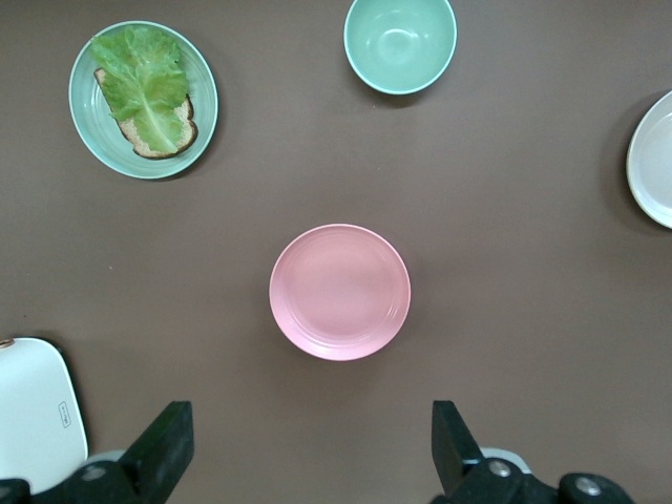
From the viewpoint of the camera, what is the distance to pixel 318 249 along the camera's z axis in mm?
582

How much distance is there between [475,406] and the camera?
0.617 m

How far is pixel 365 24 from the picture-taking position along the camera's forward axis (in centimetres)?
51.7

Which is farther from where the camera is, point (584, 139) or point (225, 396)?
point (225, 396)

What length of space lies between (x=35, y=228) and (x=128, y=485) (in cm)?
63.9

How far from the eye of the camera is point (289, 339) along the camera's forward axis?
61.0 cm

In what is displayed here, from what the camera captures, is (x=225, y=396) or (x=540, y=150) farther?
(x=225, y=396)

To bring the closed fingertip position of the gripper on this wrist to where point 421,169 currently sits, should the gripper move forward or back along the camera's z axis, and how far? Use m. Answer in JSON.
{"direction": "forward", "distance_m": 0.397}

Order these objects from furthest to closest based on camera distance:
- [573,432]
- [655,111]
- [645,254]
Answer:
[573,432] > [645,254] > [655,111]

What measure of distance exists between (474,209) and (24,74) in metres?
0.649

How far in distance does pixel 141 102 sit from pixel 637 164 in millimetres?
663

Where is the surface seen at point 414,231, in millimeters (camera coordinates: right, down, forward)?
(106, -35, 576)

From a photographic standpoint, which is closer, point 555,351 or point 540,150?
point 540,150

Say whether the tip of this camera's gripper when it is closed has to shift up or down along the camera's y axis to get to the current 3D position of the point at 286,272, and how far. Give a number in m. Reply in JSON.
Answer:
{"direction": "up", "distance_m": 0.039}

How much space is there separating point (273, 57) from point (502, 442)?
0.656 m

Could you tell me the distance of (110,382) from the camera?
63.1cm

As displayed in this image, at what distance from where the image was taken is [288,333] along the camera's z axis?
0.586 metres

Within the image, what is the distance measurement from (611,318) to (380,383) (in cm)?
35.0

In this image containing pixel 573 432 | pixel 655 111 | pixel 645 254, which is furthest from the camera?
pixel 573 432

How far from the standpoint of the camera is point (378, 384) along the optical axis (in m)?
0.617

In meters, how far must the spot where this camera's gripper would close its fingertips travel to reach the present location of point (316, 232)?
0.414

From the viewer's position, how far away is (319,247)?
1.904 feet

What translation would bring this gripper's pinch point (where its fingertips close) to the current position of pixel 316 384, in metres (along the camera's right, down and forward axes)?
(-0.024, 0.133, 0.456)

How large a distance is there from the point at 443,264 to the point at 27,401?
1.952 feet

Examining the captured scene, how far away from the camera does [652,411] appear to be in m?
0.609

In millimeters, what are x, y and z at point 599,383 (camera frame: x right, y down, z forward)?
(389, 191, 605)

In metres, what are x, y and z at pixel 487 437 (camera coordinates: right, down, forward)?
(0.229, 0.279, 0.624)
